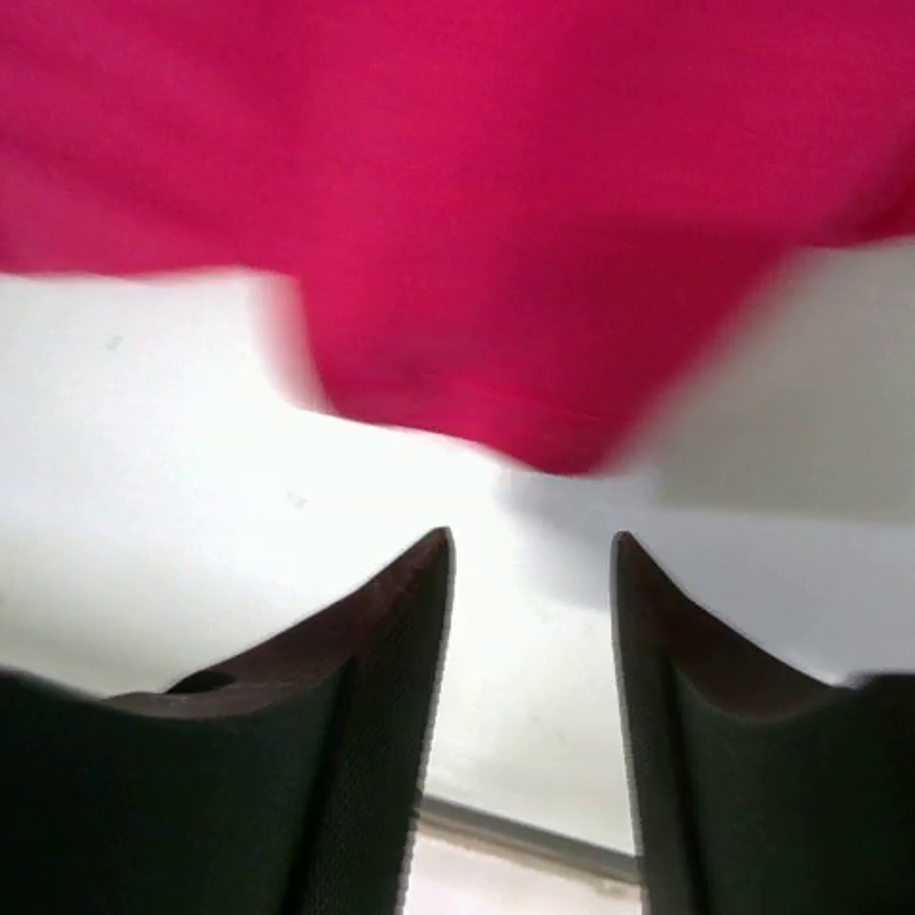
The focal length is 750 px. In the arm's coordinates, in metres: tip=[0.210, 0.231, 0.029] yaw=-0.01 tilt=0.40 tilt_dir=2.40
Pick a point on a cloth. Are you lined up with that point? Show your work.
Cloth: pixel (524, 199)
Going straight down, the gripper lands at: (559, 491)
Gap right in the picture ~ -0.005 m
Gap up in the picture ~ 0.063 m
Picture right, in the arm's axes = (cos(yaw), sin(yaw)) = (cos(-0.01), sin(-0.01)) = (1.000, -0.010)
Picture up, in the arm's axes = (-sin(yaw), cos(yaw)) = (0.010, 1.000)
Move = gap right * picture right + gap up * picture up = -0.005 * (1.000, -0.010) + 0.063 * (0.010, 1.000) = (-0.004, 0.063) m
Target = tip + move = (0.210, 0.231) + (-0.004, 0.063) = (0.206, 0.294) m
Distance to move = sqrt((-0.004)**2 + 0.063**2) = 0.063 m
Lined up (within 0.02 m)? 0.063 >= 0.02, so no
